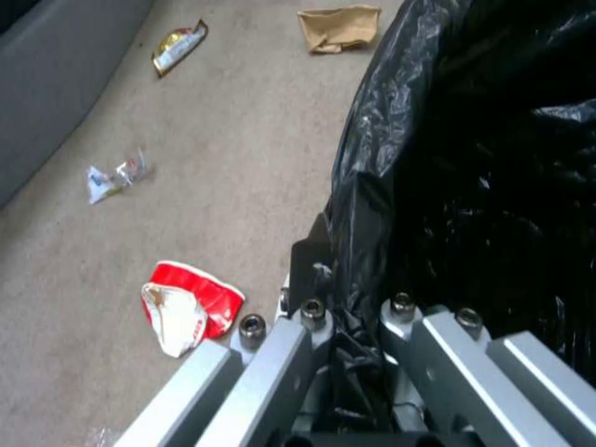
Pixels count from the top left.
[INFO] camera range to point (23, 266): 23 inches
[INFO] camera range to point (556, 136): 7 inches
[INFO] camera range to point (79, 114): 31 inches
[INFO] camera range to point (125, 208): 25 inches
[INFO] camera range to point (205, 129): 28 inches
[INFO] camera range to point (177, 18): 40 inches
